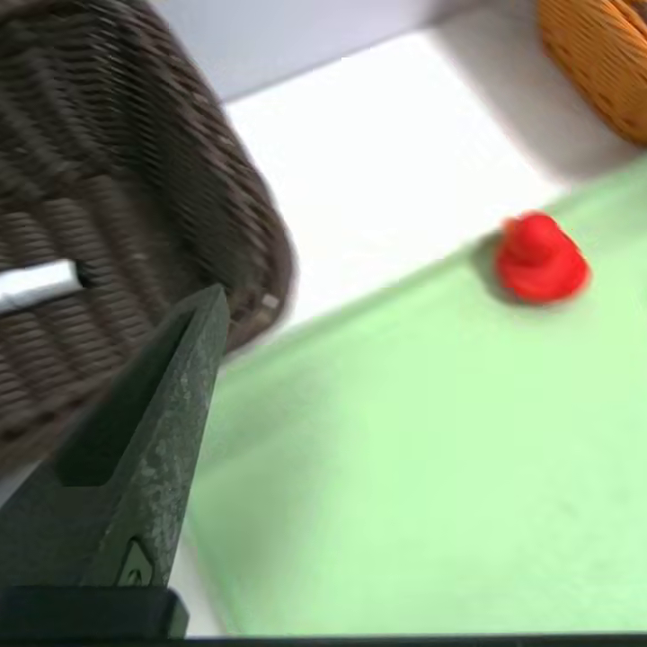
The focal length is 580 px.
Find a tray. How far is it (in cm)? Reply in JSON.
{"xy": [453, 503], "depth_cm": 27.9}
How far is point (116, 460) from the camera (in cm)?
7.9
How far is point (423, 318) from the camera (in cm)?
31.9
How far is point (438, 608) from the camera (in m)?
0.261
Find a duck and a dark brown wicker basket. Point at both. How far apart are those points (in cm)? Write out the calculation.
Duck: at (539, 259), depth ≈ 30.1 cm
Dark brown wicker basket: at (4, 162), depth ≈ 28.9 cm
Gap across the image ≈ 27.6 cm
Depth gap = 30.1 - 28.9 = 1.2 cm
Total distance = √(gap across the image² + depth gap²) = √(27.6² + 1.2²) = 27.6 cm
